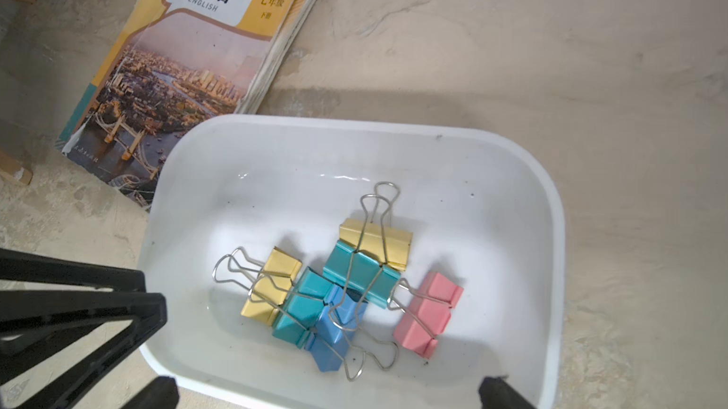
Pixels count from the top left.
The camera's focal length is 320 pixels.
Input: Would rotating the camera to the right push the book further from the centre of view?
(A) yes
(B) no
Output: (A)
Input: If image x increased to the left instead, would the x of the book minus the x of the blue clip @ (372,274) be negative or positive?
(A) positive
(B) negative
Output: (A)
